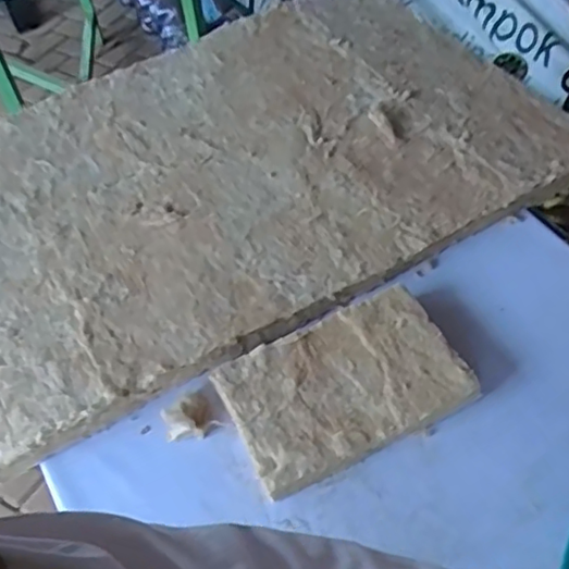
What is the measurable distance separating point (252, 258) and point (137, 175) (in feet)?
0.683

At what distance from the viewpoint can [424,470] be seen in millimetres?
592

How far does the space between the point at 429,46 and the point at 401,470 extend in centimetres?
69.5

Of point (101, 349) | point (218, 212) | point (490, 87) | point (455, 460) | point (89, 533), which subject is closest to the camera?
point (89, 533)

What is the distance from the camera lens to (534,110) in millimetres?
915

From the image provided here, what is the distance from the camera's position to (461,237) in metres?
0.769

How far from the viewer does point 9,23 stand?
2649 millimetres

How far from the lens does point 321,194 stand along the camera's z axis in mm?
803

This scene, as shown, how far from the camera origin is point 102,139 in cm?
90.8

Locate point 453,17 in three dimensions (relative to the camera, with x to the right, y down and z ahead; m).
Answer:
(0.516, -0.805, 2.090)

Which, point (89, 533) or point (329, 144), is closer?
point (89, 533)

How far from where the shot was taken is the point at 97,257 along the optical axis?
75.4 centimetres

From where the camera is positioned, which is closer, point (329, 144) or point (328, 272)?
point (328, 272)

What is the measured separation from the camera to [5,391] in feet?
2.137

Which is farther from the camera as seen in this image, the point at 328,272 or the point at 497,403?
the point at 328,272

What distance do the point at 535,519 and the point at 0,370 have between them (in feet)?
1.716

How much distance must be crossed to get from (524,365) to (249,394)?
28.0cm

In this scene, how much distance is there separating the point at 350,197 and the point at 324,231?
0.186 ft

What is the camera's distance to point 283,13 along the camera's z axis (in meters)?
1.100

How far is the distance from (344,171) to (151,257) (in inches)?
10.03

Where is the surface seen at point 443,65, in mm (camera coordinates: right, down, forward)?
(231, -314, 988)

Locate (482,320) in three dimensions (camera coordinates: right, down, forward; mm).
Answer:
(210, 38, 694)

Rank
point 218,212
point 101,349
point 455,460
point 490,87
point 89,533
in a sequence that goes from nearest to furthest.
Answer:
point 89,533
point 455,460
point 101,349
point 218,212
point 490,87
